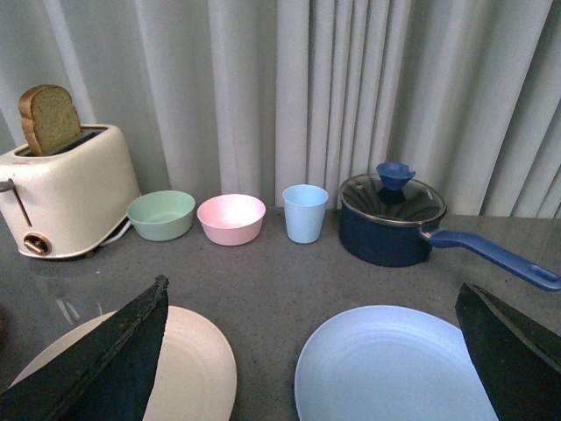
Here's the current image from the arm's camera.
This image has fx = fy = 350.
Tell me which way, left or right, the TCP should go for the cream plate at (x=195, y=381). Going by the photo, left.
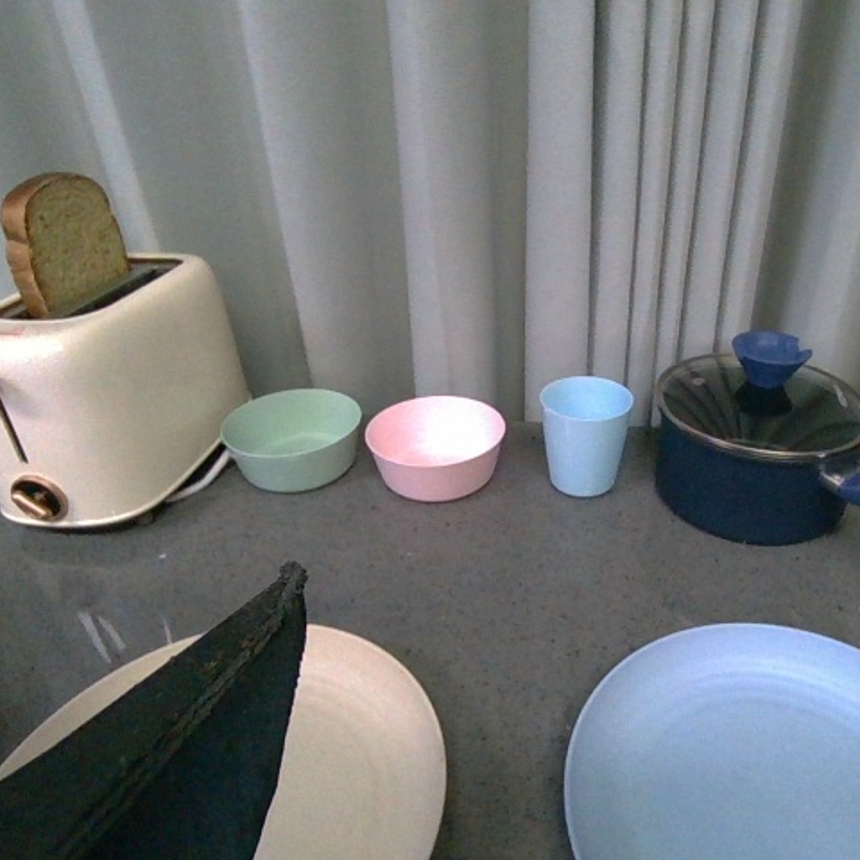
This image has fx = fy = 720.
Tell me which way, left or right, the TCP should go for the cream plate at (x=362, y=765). Going by the photo, left.
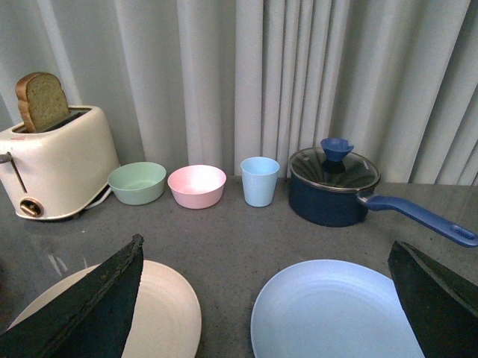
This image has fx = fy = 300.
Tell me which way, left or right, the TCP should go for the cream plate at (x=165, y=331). Going by the photo, left.
